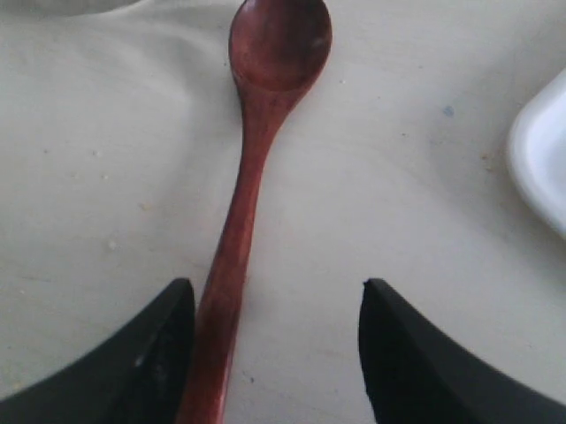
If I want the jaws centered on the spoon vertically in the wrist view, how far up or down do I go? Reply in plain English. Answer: A correction of 6.9 cm up.
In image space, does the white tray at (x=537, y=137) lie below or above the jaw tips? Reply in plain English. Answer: The white tray at (x=537, y=137) appears above the jaw tips in the image.
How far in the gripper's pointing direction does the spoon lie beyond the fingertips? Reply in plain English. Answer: 9.5 cm ahead.
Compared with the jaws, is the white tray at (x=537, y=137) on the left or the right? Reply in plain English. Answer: It's right for the white tray.
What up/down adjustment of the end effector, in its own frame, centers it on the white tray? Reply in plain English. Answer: Jog 3.3 cm up.
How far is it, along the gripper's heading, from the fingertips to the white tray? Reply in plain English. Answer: It's 6.5 cm.
